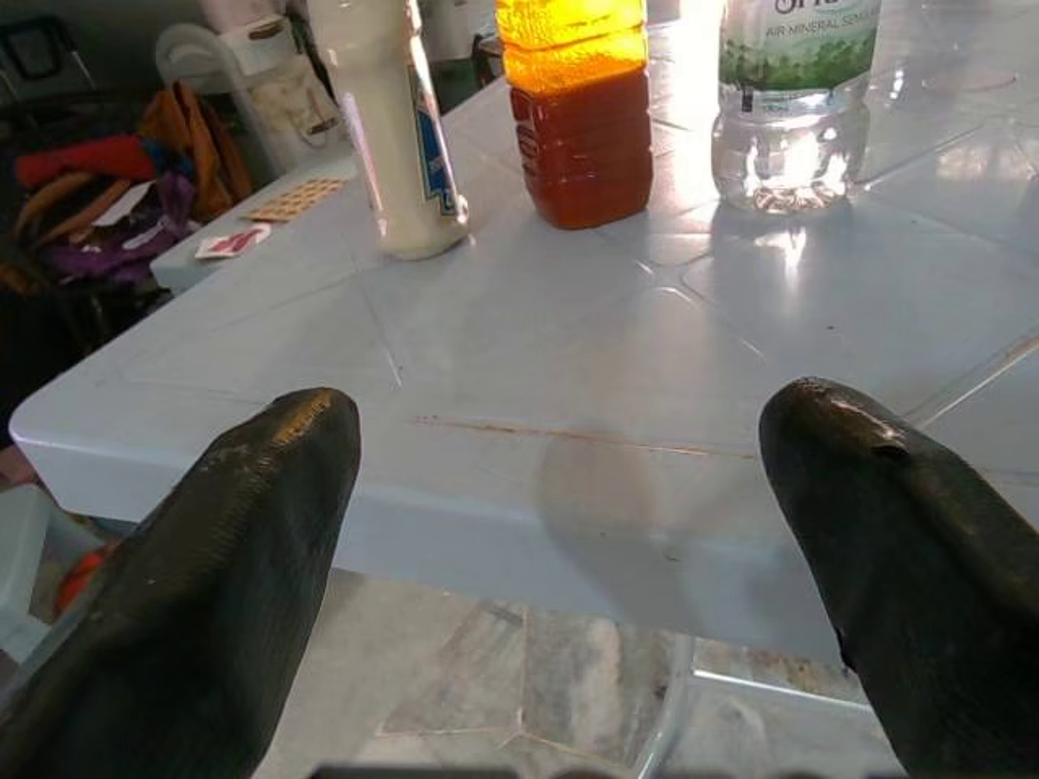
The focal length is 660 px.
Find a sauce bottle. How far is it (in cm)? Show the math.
Position in the image: (575, 52)
Edge pixels: (513, 115), (646, 108)
Size in the image = sqrt((646 - 513)^2 + (115 - 108)^2) = 133 px
True size ≈ 5.8 cm
Distance = focal length * true size / size in the image = 660 * 5.8 / 133 = 28.8 cm
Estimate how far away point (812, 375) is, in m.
0.193
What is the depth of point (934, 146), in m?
0.321
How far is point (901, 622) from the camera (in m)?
0.068
